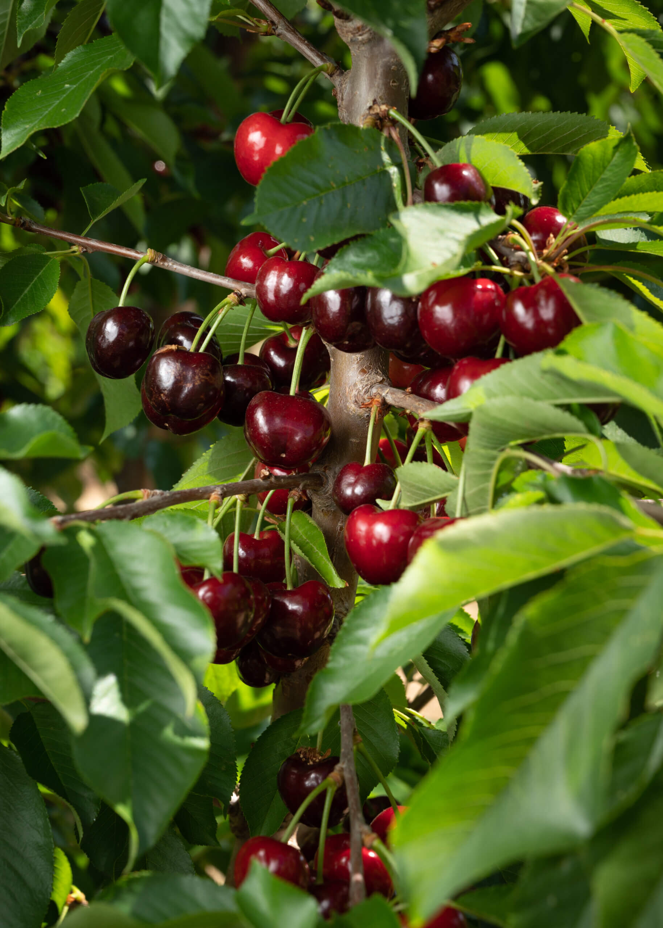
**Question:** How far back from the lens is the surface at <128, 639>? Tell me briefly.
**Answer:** Its depth is about 12.9 in.

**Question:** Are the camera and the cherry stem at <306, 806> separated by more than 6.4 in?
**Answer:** Yes.

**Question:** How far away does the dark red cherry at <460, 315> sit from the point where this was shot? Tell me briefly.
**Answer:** Somewhere near 14.2 in.

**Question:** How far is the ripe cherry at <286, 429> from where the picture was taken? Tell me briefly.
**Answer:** It's roughly 16.0 in from the lens.

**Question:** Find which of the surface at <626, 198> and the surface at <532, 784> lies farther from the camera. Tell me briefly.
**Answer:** I'd go with the surface at <626, 198>.

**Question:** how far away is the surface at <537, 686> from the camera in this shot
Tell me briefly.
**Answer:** Close to 10.8 in.

